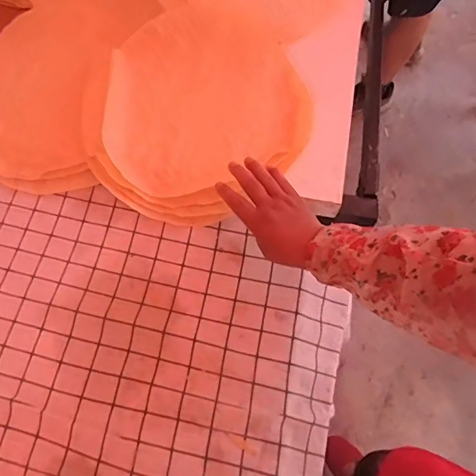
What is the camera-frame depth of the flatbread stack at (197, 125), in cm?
68.3
